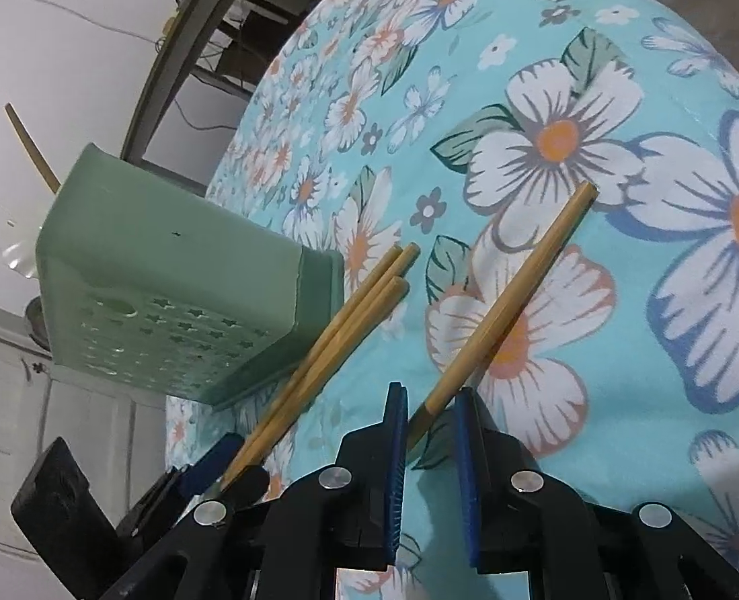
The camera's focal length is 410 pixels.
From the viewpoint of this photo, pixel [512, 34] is 13cm away.
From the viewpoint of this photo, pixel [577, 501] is 6cm away.
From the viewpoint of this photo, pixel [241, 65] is 138cm away.
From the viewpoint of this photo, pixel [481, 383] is 11cm away.
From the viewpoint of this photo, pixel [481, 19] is 15cm away.
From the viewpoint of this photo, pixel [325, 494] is 7cm away.
